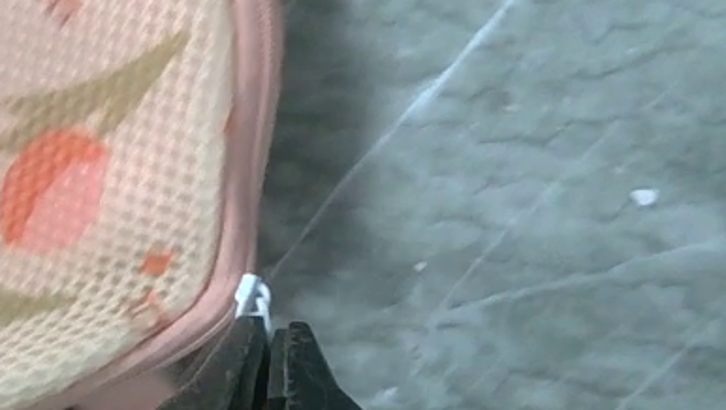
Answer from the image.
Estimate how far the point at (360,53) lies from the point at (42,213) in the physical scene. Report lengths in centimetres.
They're about 7.8 centimeters apart.
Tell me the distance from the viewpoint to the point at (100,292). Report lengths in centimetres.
I'd estimate 15.5 centimeters.
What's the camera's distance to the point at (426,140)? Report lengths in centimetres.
About 18.2 centimeters from the camera.
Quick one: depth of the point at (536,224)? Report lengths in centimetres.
I'd say 17.4 centimeters.
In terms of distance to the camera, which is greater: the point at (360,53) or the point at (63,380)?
That would be the point at (360,53).
